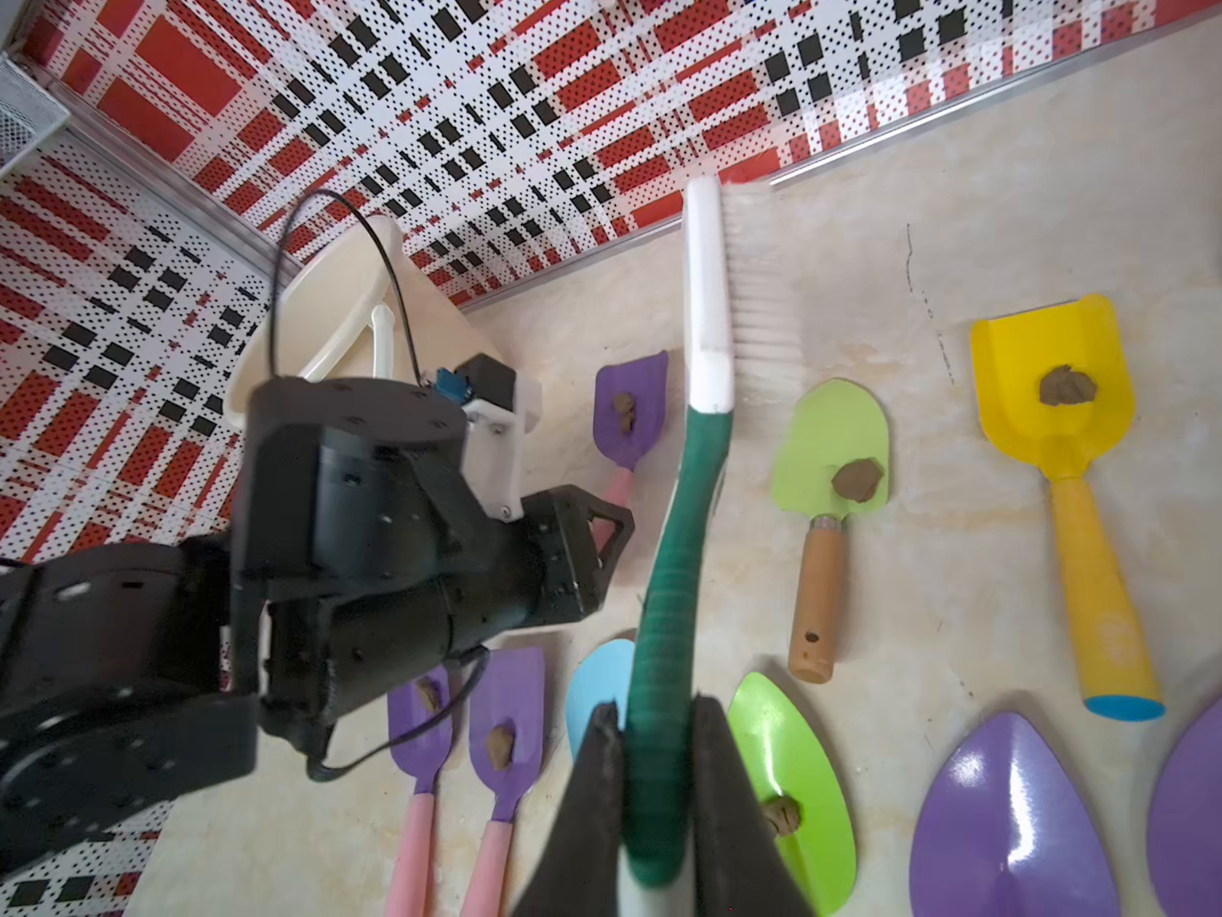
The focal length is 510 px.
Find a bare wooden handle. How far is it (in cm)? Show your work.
Location: (822, 565)
Edges: (808, 681), (831, 515)
Span in the image = √((831 − 808)² + (681 − 515)²) = 168 px
Actual span ≈ 9.2 cm
Depth = focal length × actual span ÷ span in the image = 510 × 9.2 ÷ 168 = 27.9 cm
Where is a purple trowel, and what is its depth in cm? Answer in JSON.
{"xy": [1006, 842], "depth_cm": 21.6}
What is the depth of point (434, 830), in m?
0.37
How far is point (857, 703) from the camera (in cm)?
27.5
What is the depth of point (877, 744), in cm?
26.2
